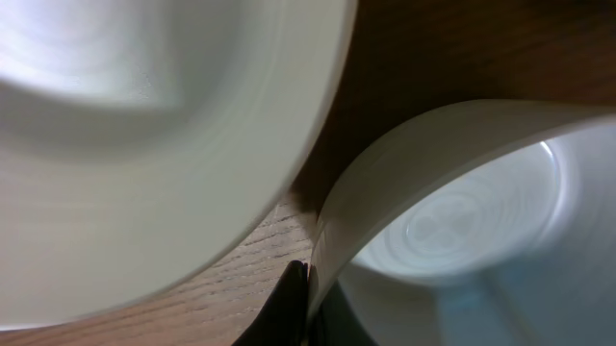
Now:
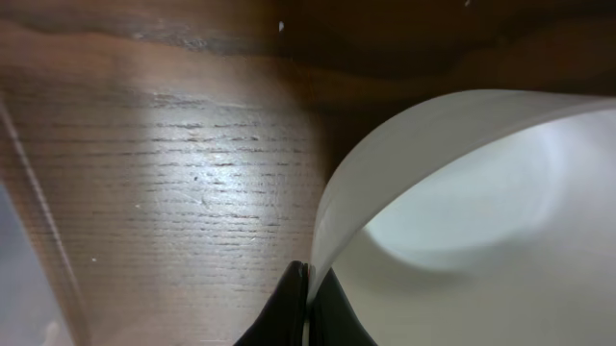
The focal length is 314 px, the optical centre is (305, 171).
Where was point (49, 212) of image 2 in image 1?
out of view
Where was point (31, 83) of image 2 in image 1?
out of view
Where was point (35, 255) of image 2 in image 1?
out of view
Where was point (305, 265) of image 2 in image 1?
on the gripper
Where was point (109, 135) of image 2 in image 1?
out of view
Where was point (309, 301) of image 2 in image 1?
on the gripper
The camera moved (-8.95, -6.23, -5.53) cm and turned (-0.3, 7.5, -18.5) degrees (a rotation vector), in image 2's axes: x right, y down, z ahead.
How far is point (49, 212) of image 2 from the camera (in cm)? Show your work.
Match in image 1: out of view, so can't triangulate
Depth by eye ≈ 12.1 cm
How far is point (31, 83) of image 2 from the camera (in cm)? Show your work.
Match in image 1: out of view, so can't triangulate
Depth by eye ≈ 9.5 cm
